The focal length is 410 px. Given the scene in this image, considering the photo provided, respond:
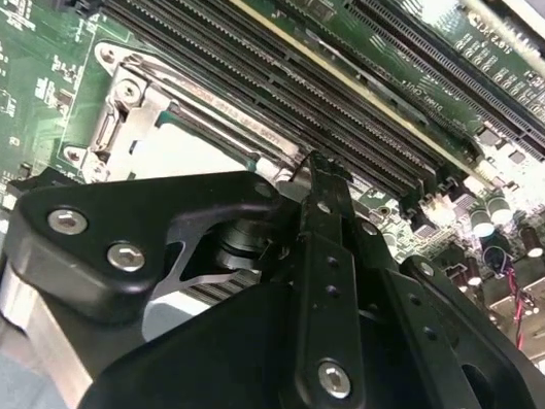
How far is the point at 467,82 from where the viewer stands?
124 mm

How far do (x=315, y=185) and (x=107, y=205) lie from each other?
2.64 inches

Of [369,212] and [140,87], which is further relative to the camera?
[369,212]

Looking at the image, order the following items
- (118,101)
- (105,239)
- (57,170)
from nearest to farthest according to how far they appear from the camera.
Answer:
(105,239)
(118,101)
(57,170)

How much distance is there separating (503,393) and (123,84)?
0.15m

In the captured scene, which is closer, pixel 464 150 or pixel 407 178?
pixel 464 150

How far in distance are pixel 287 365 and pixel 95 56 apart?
13.6cm

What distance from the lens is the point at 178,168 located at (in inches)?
6.71

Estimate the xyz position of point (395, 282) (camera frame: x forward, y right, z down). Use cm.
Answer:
(9.3, 2.8, 1.8)

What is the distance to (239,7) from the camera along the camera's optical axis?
0.421 feet

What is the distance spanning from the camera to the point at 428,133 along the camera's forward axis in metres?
0.14

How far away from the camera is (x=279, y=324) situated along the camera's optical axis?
0.08 m

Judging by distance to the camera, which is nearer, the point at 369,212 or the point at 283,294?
the point at 283,294

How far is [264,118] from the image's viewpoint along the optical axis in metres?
0.15

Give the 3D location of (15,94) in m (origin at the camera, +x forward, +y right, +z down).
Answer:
(0.169, -0.104, -0.045)

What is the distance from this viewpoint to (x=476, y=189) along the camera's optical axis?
5.70 inches

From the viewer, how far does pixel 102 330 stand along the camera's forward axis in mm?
69

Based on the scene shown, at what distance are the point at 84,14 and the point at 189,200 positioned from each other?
79 mm

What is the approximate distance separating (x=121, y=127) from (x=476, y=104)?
5.13 inches

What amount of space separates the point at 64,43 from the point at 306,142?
9.6 centimetres

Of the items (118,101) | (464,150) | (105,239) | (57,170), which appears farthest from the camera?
(57,170)

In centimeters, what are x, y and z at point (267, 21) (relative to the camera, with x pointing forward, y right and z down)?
(12.9, -0.2, -5.8)

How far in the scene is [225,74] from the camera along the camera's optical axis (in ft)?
0.48
